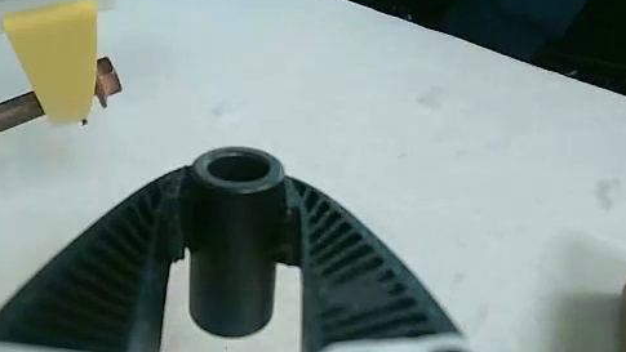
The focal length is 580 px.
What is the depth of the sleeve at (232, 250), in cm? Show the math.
Physical span ~ 4.3 cm
Endpoints: (224, 337), (243, 147)
Span in the image = sqrt((243 - 224)**2 + (337 - 147)**2) = 191 px
Distance from the camera = focal length * physical span / span in the image = 580 * 4.3 / 191 = 13.1 cm
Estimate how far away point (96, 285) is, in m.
0.093
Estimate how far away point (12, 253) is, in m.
0.271
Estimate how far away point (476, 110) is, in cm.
37.6
